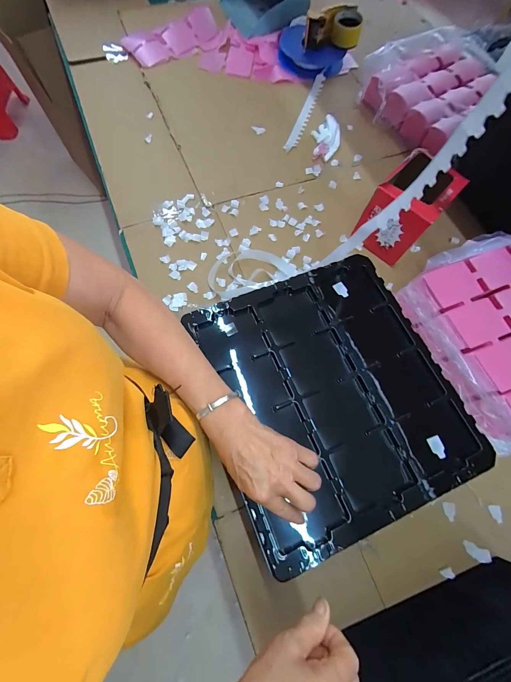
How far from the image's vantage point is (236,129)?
0.936m

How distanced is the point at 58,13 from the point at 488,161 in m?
1.466

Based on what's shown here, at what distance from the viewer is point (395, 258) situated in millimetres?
659

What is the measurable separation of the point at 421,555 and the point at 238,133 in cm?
115.3

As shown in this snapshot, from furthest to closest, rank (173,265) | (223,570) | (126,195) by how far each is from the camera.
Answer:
(126,195) > (223,570) > (173,265)

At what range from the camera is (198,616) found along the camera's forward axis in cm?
97.5

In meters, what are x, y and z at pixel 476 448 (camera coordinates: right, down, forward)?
(0.306, 0.149, 0.403)

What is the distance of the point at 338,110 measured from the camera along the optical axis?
84.6cm

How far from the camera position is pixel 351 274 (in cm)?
49.6

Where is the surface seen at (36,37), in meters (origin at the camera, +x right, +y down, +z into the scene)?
(-0.756, -1.048, 1.004)

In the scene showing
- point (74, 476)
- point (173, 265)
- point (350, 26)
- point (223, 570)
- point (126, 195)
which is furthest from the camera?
point (126, 195)

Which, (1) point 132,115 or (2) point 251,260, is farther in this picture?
(1) point 132,115

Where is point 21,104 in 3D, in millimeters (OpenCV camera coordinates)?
(-1493, -1510, 1858)

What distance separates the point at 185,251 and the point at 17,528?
0.587 meters

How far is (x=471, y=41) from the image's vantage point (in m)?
0.863

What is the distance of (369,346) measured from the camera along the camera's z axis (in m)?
0.454

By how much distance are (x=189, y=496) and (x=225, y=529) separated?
220 mm

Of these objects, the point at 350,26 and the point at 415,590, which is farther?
the point at 350,26

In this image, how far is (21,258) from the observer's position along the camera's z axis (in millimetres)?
221

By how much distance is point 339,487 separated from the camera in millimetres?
387

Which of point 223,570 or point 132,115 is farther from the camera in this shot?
point 223,570

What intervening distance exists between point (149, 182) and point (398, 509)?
126.2 cm

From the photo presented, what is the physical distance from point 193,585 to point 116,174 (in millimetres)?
1576
